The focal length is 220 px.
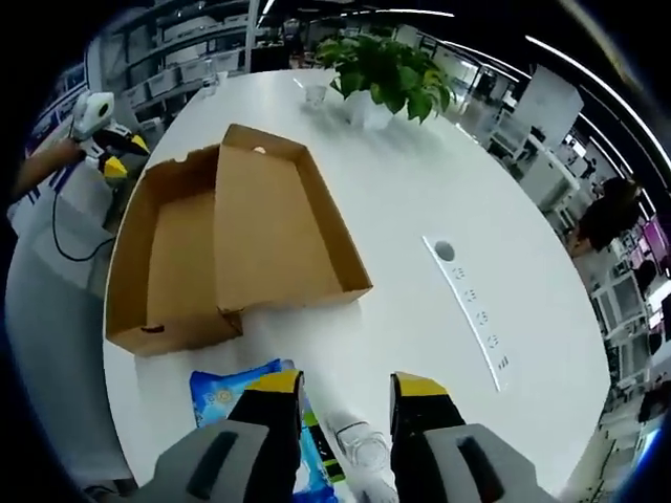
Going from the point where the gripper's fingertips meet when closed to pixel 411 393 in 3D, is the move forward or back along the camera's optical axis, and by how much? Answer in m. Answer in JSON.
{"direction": "back", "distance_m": 0.046}

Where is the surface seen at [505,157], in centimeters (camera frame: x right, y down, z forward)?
(213.9, -148.9, 210.9)

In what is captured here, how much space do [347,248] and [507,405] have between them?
349mm

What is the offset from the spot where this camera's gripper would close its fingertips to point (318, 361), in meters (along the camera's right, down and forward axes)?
(-0.042, 0.050, 0.110)

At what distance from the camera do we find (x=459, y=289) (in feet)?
1.048

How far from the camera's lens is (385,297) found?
0.962 feet

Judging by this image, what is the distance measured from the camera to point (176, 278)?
25.0 centimetres

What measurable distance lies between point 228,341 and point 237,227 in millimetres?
133

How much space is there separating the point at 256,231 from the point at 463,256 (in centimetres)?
33.6

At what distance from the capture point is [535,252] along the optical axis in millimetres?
423

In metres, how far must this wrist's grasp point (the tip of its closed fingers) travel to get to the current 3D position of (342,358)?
0.127

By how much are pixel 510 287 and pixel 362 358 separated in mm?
320

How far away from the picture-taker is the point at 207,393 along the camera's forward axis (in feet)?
0.529

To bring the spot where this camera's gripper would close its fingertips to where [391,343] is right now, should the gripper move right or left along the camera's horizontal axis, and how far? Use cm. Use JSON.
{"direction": "right", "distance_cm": 4.6}

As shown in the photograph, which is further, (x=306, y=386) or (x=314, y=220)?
(x=314, y=220)

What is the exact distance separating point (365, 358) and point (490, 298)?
0.797ft

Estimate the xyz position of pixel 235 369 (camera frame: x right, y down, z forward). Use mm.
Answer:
(-126, 115, 215)

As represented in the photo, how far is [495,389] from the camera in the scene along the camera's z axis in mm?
242

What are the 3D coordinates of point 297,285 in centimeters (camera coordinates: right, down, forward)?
(-5.1, 1.7, 23.1)

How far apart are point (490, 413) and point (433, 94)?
0.648 m

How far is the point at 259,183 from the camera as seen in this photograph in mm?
285

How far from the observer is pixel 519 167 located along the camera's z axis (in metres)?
2.087

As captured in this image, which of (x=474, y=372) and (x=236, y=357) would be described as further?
(x=474, y=372)

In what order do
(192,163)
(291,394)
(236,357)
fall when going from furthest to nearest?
(192,163)
(236,357)
(291,394)

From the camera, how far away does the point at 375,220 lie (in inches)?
14.18

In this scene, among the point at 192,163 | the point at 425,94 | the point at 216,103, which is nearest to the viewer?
the point at 192,163

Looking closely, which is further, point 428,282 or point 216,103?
point 216,103
